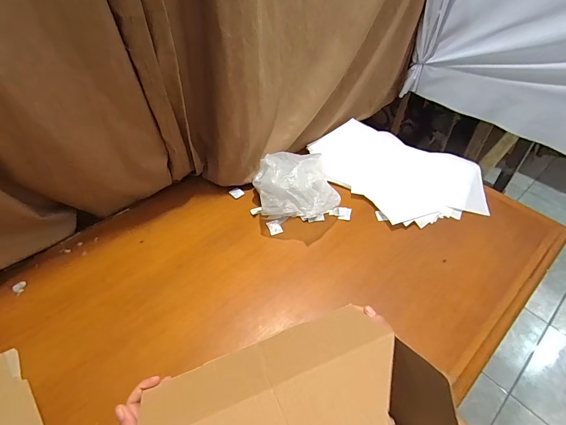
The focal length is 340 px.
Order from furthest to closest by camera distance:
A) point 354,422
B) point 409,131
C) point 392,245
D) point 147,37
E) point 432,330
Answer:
point 409,131 → point 392,245 → point 432,330 → point 147,37 → point 354,422

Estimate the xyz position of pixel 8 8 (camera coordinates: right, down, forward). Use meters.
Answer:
(-0.373, -0.276, 0.459)

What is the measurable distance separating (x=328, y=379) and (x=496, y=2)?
3.748ft

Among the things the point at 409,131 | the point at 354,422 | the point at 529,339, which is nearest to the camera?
the point at 354,422

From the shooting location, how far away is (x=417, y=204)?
954mm

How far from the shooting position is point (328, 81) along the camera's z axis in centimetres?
90.3

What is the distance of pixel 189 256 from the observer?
746 mm

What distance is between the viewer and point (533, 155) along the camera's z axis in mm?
1933

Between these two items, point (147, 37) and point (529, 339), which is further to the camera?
point (529, 339)

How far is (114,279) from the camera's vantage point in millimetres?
697

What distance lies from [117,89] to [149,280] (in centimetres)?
37.4

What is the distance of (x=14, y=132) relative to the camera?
21.98 inches

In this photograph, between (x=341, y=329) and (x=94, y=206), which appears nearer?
(x=341, y=329)

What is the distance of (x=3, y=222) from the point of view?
650mm

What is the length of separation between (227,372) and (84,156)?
0.53 metres

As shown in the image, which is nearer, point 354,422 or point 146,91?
point 354,422

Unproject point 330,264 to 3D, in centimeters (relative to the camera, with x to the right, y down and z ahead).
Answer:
(10.4, 11.2, 73.4)

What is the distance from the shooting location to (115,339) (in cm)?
61.0

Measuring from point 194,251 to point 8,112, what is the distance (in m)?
0.41

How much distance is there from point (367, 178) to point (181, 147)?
0.54 metres

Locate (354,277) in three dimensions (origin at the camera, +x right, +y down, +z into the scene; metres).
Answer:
(0.151, 0.136, 0.712)

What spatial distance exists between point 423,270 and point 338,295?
195 mm

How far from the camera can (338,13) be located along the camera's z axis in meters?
0.81
